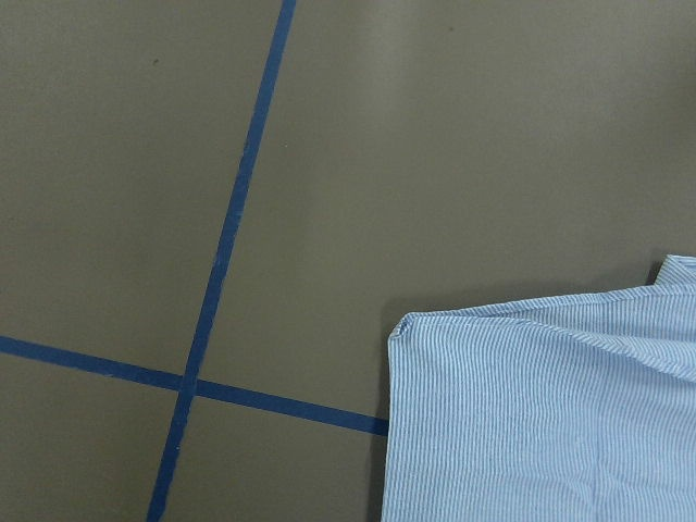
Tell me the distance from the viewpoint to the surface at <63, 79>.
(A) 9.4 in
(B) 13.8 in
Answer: (B)
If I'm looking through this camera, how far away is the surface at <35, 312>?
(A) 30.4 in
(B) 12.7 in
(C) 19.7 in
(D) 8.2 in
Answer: (B)
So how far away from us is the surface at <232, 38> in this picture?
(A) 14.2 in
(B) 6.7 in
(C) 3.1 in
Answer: (A)
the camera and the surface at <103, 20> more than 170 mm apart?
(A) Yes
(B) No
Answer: (A)
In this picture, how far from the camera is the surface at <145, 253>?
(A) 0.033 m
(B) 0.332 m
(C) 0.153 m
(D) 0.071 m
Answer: (B)
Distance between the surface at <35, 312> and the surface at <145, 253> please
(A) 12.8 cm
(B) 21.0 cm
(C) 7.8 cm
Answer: (C)
